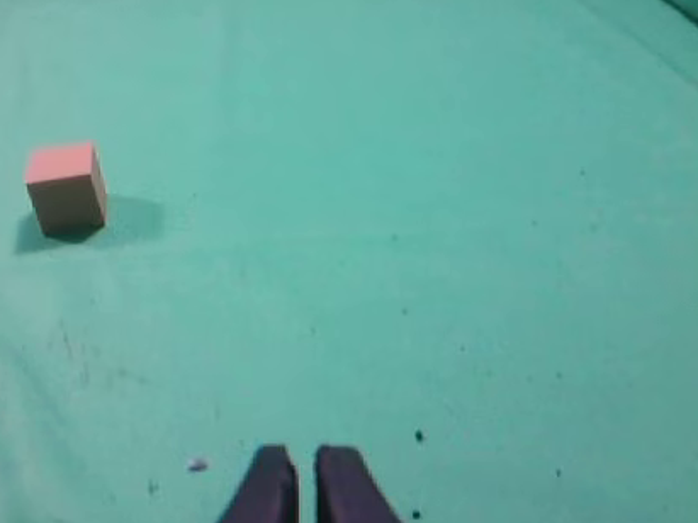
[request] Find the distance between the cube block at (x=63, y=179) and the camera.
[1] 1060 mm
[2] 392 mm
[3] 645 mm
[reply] 2
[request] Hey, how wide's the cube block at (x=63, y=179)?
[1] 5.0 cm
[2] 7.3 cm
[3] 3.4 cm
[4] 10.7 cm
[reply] 3
